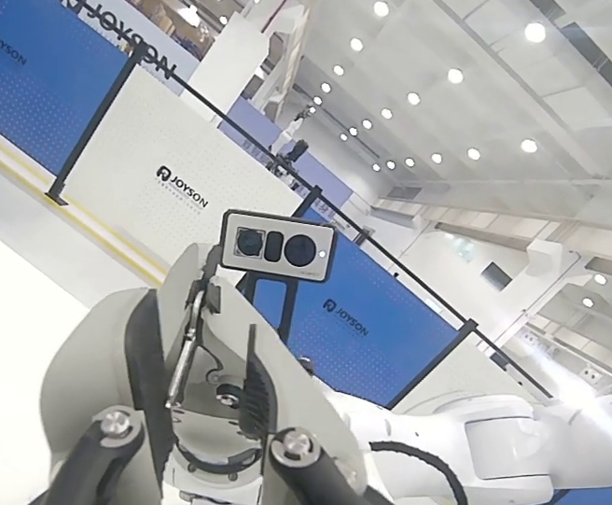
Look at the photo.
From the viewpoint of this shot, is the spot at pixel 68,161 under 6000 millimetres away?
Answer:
Yes.
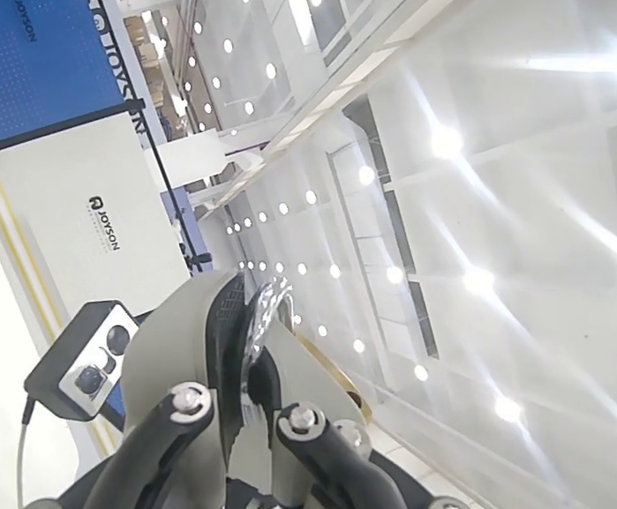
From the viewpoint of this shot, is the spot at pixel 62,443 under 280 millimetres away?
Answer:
No.
